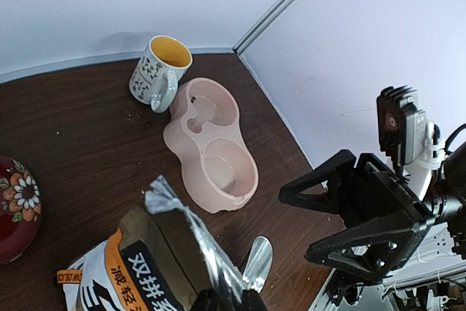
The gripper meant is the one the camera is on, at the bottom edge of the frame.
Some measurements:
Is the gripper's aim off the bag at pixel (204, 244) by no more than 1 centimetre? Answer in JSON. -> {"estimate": false}
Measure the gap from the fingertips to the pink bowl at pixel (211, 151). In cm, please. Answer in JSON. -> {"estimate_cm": 44.5}
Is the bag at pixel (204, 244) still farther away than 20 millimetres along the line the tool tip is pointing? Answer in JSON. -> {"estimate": false}
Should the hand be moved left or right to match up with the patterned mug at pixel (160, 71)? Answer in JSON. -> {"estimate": "left"}
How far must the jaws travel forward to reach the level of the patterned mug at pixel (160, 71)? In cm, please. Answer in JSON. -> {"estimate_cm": 38.8}
